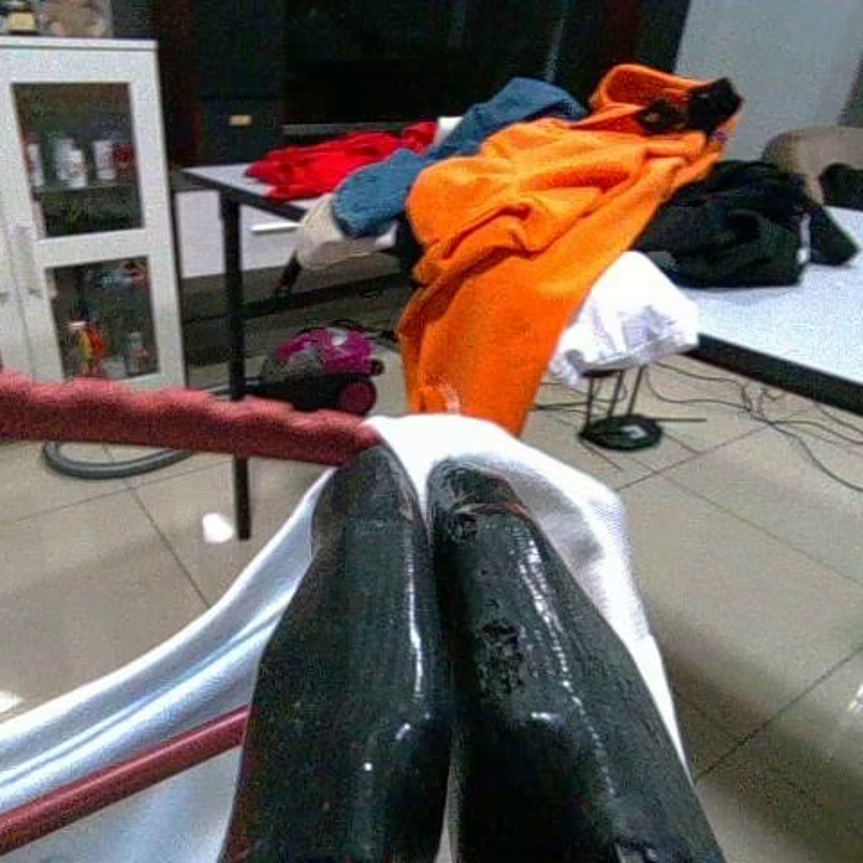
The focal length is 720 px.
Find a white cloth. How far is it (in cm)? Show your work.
Location: (635, 319)
Edges: (574, 384), (674, 285)
Span in pixels = sqrt((674 - 574)**2 + (384 - 285)**2) = 141 px
Physical span ~ 11.0 cm
Distance from the camera = focal length * physical span / span in pixels = 720 * 11.0 / 141 = 56.2 cm
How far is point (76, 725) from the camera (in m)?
0.13
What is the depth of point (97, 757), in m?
0.12
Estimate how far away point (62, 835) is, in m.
0.12
